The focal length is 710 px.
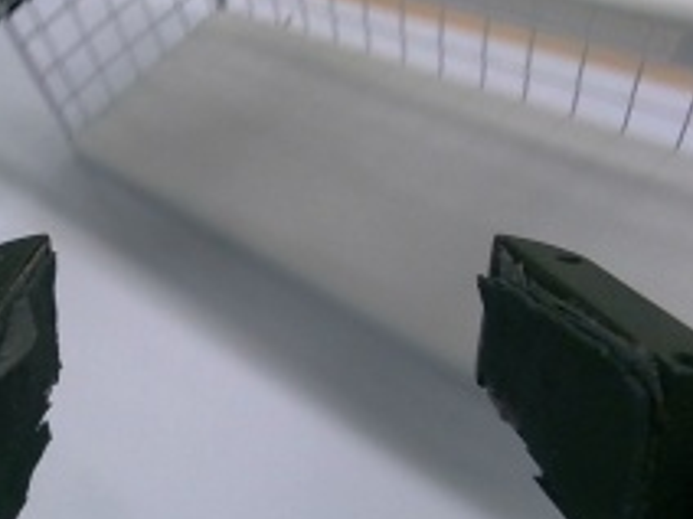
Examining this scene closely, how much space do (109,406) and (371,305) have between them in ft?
0.45

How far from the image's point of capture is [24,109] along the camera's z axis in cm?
48.4

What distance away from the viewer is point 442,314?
0.34 m

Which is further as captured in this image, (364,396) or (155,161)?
(155,161)

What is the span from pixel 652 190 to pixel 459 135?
95 millimetres

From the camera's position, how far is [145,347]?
35.7 centimetres

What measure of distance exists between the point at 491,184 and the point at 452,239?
39 millimetres

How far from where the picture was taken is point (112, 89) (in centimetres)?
48.1

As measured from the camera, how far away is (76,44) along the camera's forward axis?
518 millimetres

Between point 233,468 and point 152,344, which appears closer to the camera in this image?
point 233,468

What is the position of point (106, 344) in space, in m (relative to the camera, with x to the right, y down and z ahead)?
(-0.126, 0.045, 0.360)

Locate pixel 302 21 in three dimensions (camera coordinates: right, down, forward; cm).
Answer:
(-3.0, -16.0, 47.7)

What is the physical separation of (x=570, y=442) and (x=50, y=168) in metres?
0.43

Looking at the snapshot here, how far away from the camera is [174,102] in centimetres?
44.5

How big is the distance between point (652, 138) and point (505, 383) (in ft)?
1.04

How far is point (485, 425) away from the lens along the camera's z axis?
1.046 ft

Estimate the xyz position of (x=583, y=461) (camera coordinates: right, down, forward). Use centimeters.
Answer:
(2.6, 2.2, 8.6)

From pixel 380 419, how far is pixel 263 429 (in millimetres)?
53

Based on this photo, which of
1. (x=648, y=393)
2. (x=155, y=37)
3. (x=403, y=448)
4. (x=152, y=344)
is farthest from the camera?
(x=155, y=37)

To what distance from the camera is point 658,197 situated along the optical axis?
0.36 meters

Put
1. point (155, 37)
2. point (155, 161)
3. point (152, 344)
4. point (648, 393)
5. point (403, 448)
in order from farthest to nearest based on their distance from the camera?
point (155, 37), point (155, 161), point (152, 344), point (403, 448), point (648, 393)

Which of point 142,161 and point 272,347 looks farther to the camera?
point 142,161

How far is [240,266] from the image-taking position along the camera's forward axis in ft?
1.25
